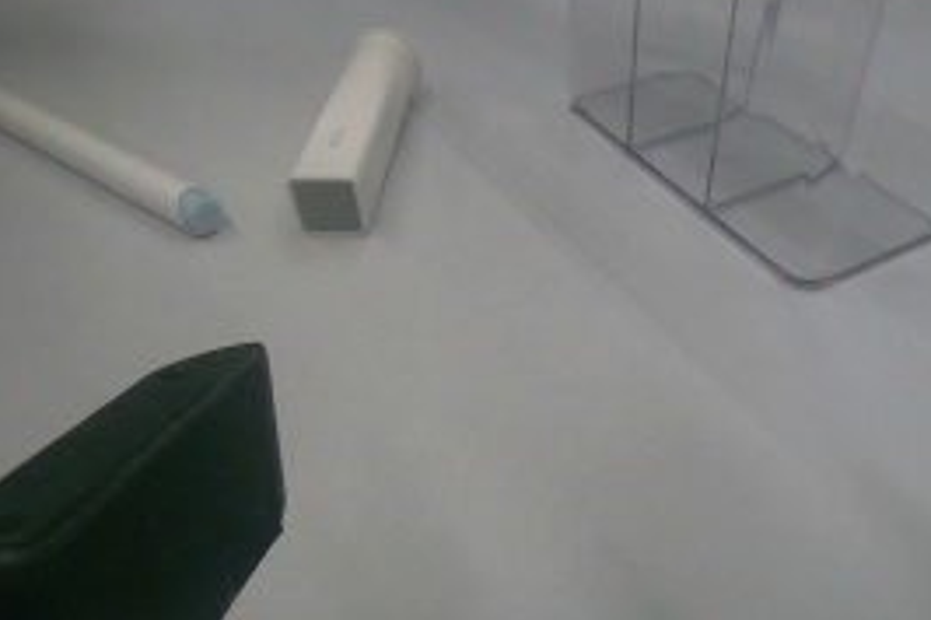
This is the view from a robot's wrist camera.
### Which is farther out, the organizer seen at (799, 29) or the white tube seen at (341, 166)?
the white tube

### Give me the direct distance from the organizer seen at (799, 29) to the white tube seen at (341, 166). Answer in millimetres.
123mm

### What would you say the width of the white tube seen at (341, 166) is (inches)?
0.9in

